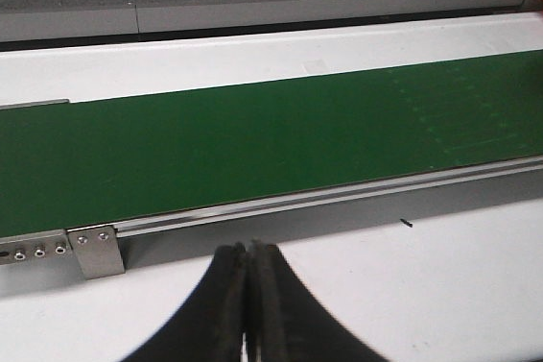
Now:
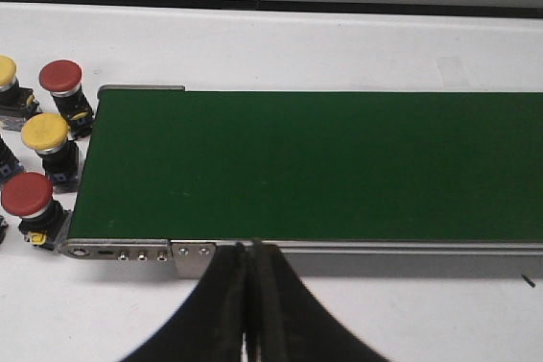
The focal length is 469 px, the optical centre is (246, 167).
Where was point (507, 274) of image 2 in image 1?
[387, 220]
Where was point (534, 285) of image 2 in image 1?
[412, 225]
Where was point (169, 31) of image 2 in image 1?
[54, 67]
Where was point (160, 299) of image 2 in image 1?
[69, 302]
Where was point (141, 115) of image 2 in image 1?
[28, 128]
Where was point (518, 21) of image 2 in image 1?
[365, 27]
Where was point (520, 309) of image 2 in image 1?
[403, 246]
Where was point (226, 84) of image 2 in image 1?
hidden
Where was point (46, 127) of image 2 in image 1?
out of view
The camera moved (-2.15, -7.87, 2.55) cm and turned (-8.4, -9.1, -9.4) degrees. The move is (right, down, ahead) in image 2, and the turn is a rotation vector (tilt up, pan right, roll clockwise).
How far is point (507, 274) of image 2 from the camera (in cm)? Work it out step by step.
In image 1: (387, 220)
Lens distortion: small
Without the rotation = (387, 220) rotated by (8.4, 9.1, 9.4) degrees = (465, 182)
Parallax in y = 182 - 274 = -92 px
Pixels from centre = 182 - 167 = 15 px
Depth = (focal length × move down - pixels from centre × move ahead) / parallax = (469 × (-7.87) - 15 × 2.55) / (-92) = (-3691.03 - 38.25) / (-92) = -3729.28 / (-92) = 40.5 cm
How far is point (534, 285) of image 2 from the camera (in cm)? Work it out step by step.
In image 1: (412, 225)
Lens distortion: small
Without the rotation = (412, 225) rotated by (8.4, 9.1, 9.4) degrees = (492, 192)
Parallax in y = 192 - 285 = -93 px
Pixels from centre = 192 - 167 = 25 px
Depth = (focal length × move down - pixels from centre × move ahead) / parallax = (469 × (-7.87) - 25 × 2.55) / (-93) = (-3691.03 - 63.75) / (-93) = -3754.78 / (-93) = 40.4 cm
